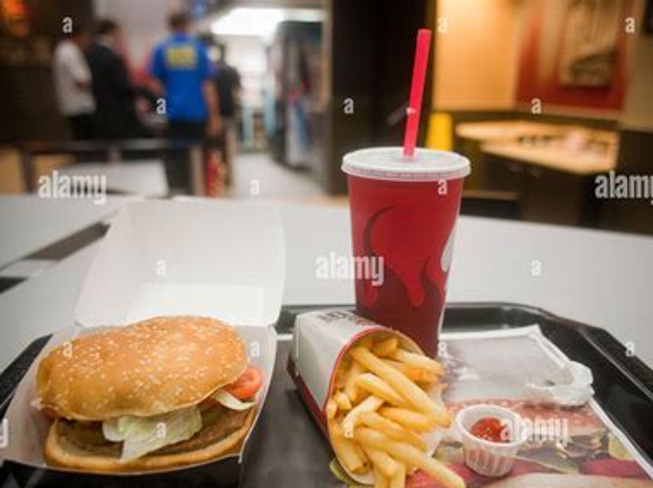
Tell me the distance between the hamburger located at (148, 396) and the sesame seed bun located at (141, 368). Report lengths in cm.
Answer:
1.7 cm
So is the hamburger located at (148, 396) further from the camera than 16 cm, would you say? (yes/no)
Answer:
yes
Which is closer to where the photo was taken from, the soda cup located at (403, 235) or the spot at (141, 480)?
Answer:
the spot at (141, 480)
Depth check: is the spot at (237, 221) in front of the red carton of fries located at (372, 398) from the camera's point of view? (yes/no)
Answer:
no
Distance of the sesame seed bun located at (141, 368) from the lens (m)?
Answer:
0.361 m
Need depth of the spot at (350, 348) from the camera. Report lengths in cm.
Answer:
38.7 cm
